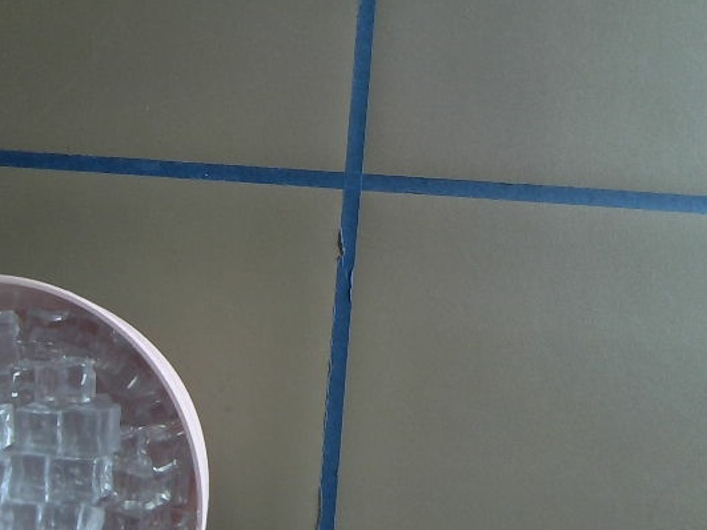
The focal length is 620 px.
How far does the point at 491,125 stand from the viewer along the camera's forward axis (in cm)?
36.7

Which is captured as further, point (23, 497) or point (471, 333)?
point (471, 333)

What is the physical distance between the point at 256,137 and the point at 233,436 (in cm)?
17.8

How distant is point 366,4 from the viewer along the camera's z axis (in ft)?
1.215

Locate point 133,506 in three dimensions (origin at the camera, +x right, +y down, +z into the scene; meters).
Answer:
(-0.111, 0.123, 0.308)

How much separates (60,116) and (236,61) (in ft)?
0.370

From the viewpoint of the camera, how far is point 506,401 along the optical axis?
0.361 meters

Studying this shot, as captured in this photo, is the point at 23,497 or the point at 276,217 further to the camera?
the point at 276,217

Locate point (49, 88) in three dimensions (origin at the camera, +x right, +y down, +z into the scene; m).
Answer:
(-0.186, -0.108, 0.372)

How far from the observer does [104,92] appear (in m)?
0.371

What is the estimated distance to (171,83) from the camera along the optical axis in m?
0.371

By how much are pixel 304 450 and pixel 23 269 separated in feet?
0.665

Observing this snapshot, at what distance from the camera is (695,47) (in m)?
0.367

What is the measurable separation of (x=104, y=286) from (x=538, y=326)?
0.851 feet

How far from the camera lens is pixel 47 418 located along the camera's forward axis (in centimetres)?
30.4

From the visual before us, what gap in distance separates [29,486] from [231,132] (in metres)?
0.221

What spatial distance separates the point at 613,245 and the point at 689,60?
11.7cm

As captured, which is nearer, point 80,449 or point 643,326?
point 80,449

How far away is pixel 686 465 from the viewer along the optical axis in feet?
1.176

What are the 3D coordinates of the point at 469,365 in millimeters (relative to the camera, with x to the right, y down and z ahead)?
(68, 59, 362)

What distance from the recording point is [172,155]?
1.211 ft
